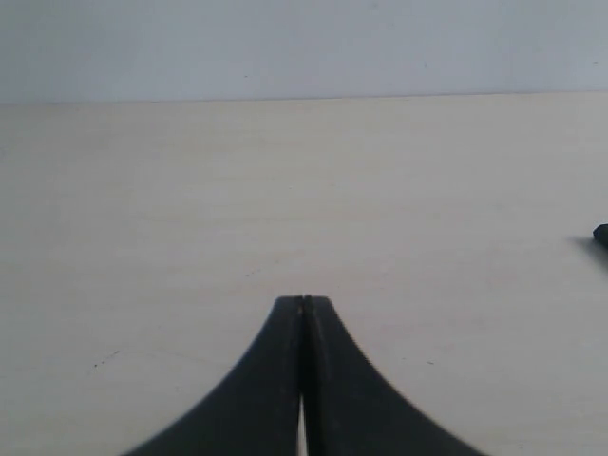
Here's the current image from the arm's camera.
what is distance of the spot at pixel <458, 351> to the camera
That's 12.5 in.

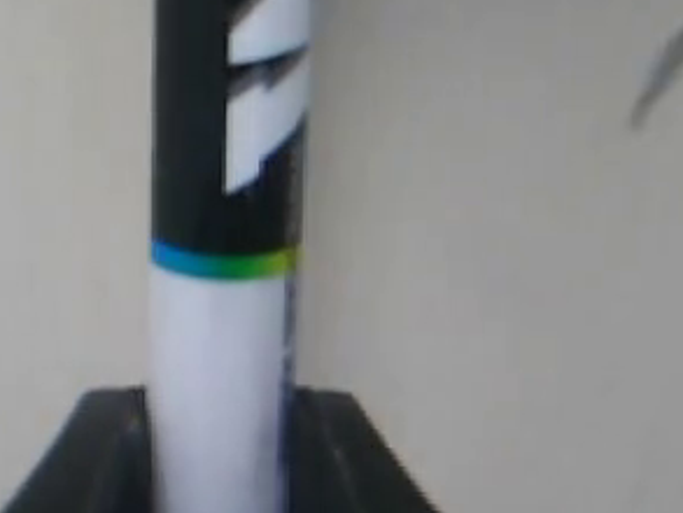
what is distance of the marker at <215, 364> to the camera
That's 4.1 in.

